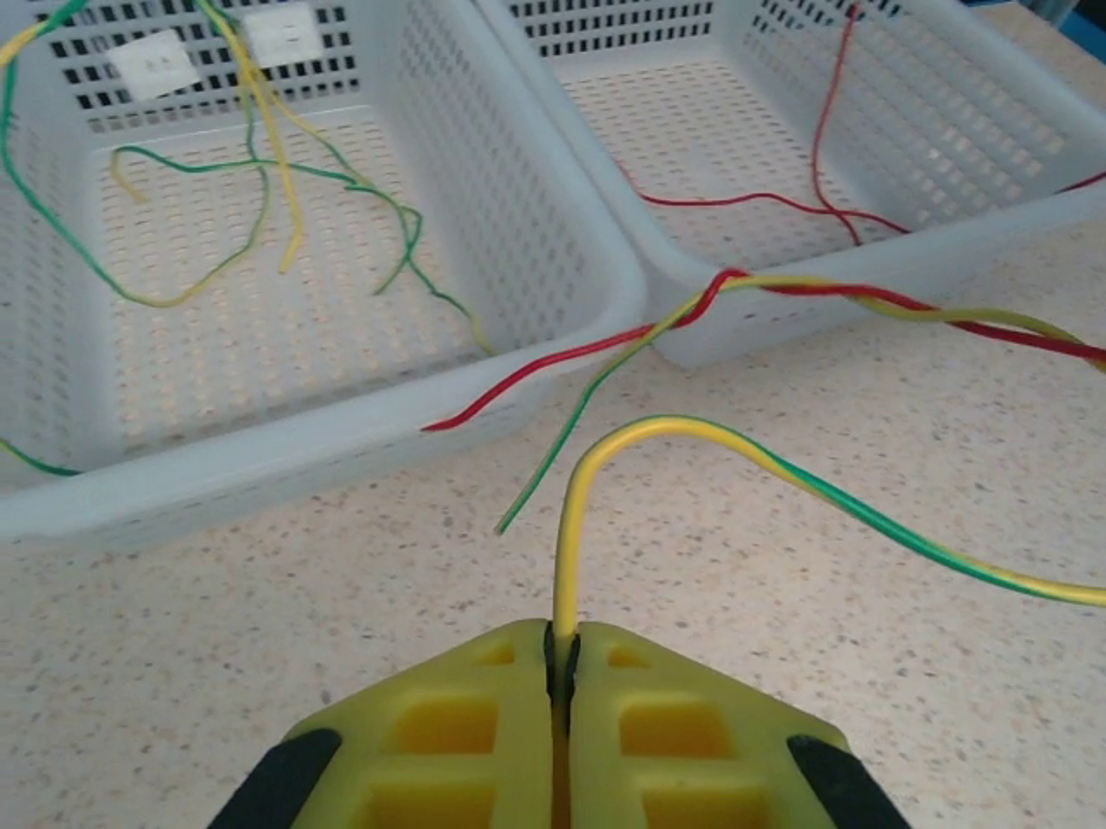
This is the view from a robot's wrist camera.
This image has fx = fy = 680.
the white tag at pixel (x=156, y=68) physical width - 0.04 m
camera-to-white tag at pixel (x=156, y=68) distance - 0.39 m
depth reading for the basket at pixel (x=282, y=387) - 0.33 m
